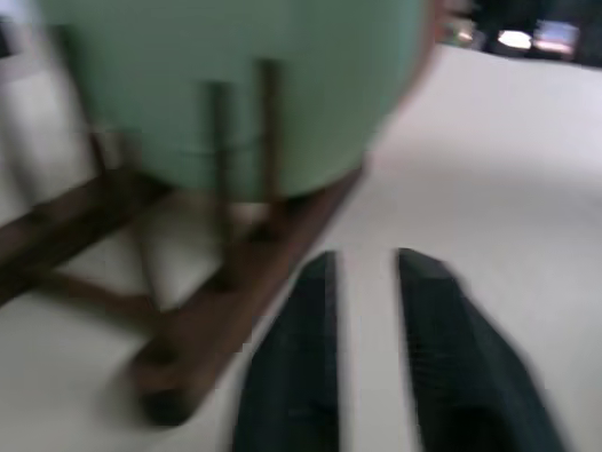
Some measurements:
(1) Tell me the depth offset from the surface at (221, 145) to the surface at (298, 213).
Solution: 71 mm.
(2) What's the z-distance of the surface at (250, 144) from the camera?
Solution: 204 mm.
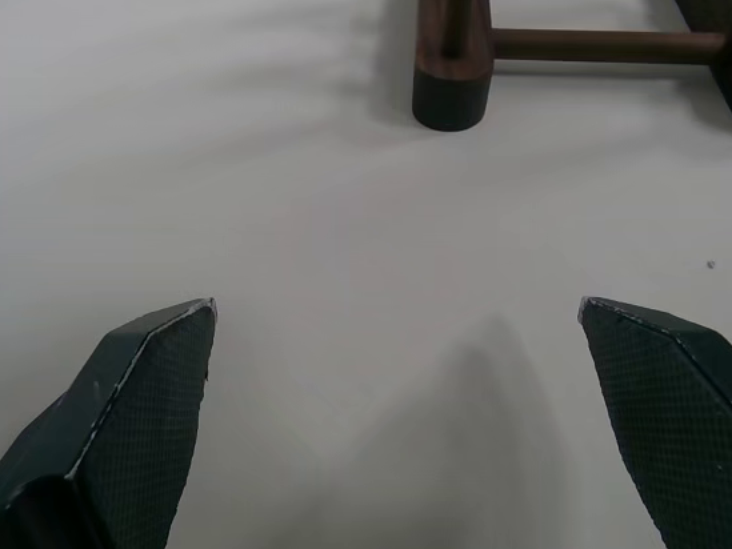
(3) Tell me the depth offset from the surface at (335, 420) to the surface at (388, 41).
Solution: 80 mm.
(4) What's the z-distance of the surface at (327, 335) from the camera?
Solution: 126 mm.
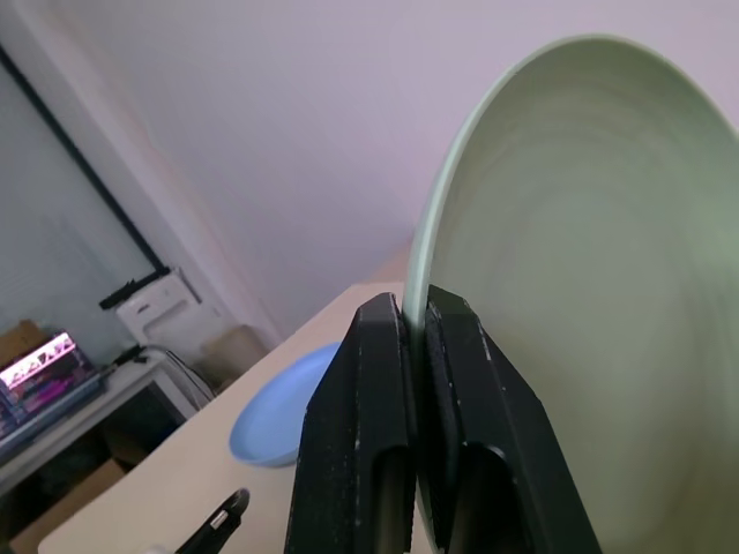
(5) What's the z-distance of the surface at (545, 49) from the camera?
Solution: 112 mm.
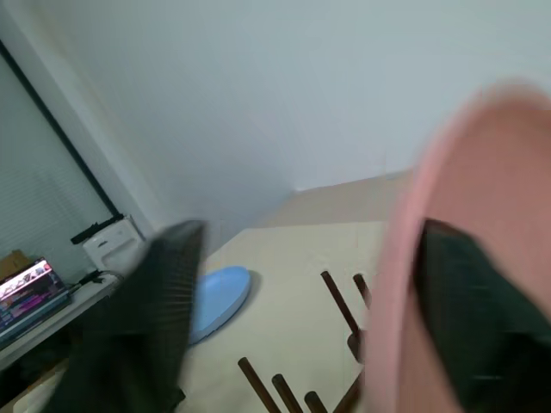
(6) What's the z-distance of the surface at (480, 273) from the camera?
Solution: 70 mm.
